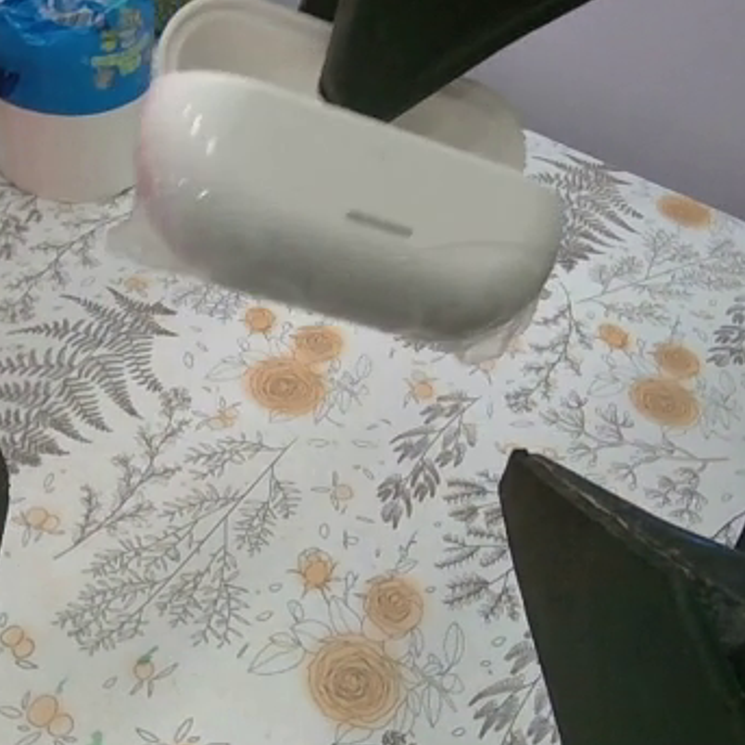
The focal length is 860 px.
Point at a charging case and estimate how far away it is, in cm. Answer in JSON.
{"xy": [292, 198], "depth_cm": 11.1}
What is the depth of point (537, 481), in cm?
13.7
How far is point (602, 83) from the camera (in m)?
0.691
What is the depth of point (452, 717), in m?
0.350
